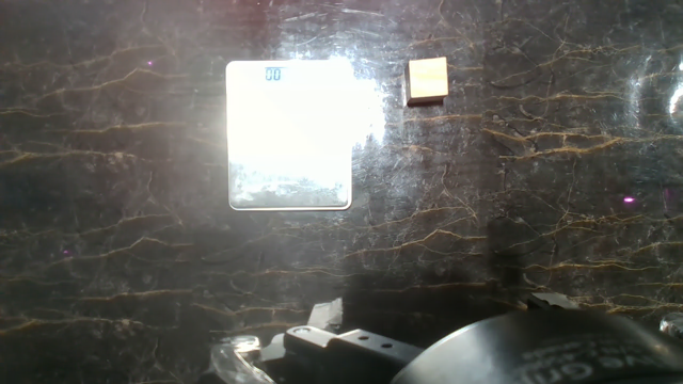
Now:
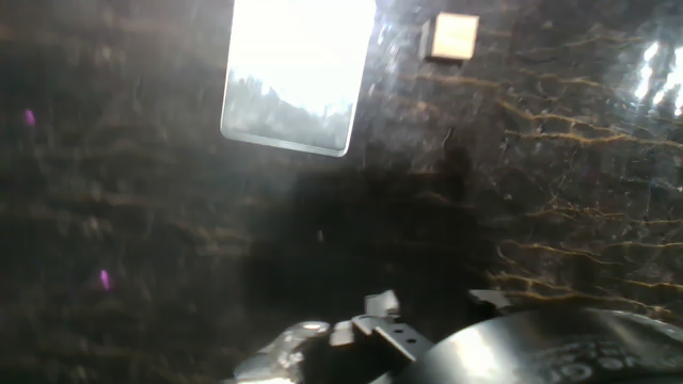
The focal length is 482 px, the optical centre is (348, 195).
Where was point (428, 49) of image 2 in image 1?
[408, 95]
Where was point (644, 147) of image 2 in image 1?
[642, 146]
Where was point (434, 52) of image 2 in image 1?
[413, 96]
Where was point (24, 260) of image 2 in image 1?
[62, 368]
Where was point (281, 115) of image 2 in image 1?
[282, 181]
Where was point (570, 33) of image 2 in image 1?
[538, 55]
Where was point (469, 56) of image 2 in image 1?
[446, 93]
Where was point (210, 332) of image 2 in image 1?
out of view
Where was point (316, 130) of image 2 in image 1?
[317, 188]
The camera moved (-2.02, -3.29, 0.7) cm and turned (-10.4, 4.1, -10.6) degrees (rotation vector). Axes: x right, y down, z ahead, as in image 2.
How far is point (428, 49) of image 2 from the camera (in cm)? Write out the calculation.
Match in image 1: (408, 95)
Lens distortion: small
Without the rotation = (408, 95) rotated by (10.4, -4.1, 10.6) degrees = (402, 11)
Shift in y = 11 - 49 = -38 px
Pixels from centre = 11 - 195 = -184 px
Depth = (focal length * move down - pixels from centre * move ahead) / shift = (482 * (-3.29) - (-184) * 0.7) / (-38) = (-1585.78 - (-128.8)) / (-38) = -1456.98 / (-38) = 38.3 cm
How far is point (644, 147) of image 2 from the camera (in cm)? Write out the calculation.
Match in image 1: (642, 146)
Lens distortion: small
Without the rotation = (642, 146) rotated by (10.4, -4.1, 10.6) degrees = (615, 111)
Shift in y = 111 - 147 = -36 px
Pixels from centre = 111 - 195 = -84 px
Depth = (focal length * move down - pixels from centre * move ahead) / shift = (482 * (-3.29) - (-84) * 0.7) / (-36) = (-1585.78 - (-58.8)) / (-36) = -1526.98 / (-36) = 42.4 cm
